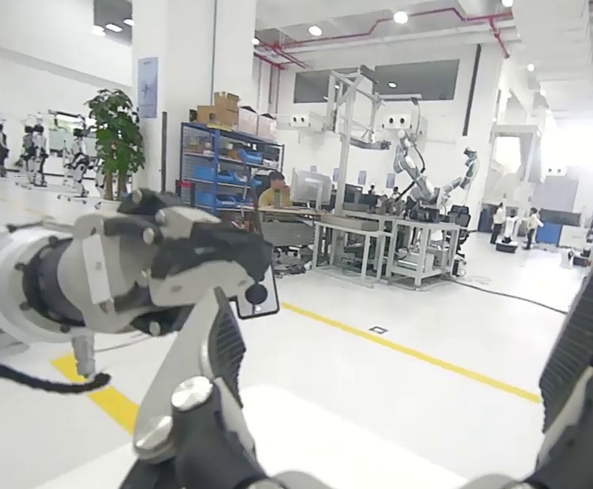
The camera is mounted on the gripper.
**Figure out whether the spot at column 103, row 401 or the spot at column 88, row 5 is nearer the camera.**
The spot at column 103, row 401.

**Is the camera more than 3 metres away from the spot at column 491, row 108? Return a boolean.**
True

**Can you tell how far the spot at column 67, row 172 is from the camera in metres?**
About 7.78 metres.

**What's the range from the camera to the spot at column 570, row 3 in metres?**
About 3.99 metres.

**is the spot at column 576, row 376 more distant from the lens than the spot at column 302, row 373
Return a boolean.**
False

